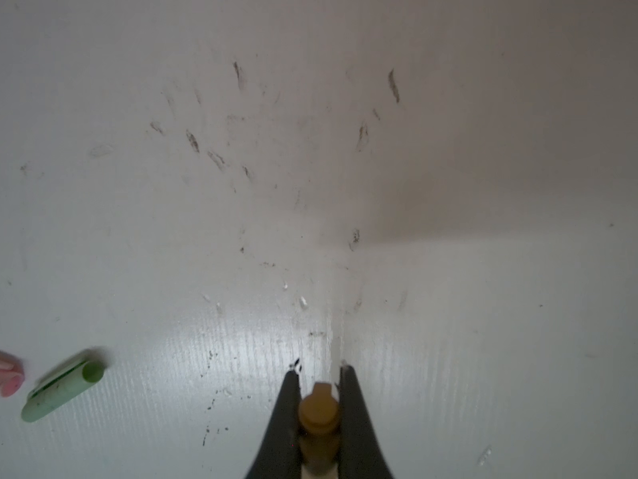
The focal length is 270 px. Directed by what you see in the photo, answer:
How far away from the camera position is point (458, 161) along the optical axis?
12.5 centimetres

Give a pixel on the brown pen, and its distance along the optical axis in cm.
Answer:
[318,410], 7.2 cm

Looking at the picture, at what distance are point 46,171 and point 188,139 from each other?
0.269ft

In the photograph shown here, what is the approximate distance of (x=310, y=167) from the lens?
0.13 meters

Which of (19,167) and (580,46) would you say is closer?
(580,46)

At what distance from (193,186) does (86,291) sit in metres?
0.09

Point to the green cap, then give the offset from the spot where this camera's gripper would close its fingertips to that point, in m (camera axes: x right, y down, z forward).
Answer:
[62, 389], offset (-0.151, 0.035, 0.065)

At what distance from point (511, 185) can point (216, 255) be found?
0.492 feet

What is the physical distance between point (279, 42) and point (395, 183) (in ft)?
0.27

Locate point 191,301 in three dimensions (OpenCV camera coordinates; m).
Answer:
(-0.072, 0.033, 0.151)

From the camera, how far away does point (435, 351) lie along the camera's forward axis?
0.15 meters

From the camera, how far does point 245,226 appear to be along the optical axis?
14.0 centimetres

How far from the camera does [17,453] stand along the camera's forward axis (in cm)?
18.8

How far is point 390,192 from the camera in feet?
0.43

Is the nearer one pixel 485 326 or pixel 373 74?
pixel 373 74

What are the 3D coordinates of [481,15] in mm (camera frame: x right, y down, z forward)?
(69, -89, 112)

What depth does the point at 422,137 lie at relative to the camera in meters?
0.12

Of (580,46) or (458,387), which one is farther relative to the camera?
(458,387)

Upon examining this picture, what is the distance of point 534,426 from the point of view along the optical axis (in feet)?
0.50
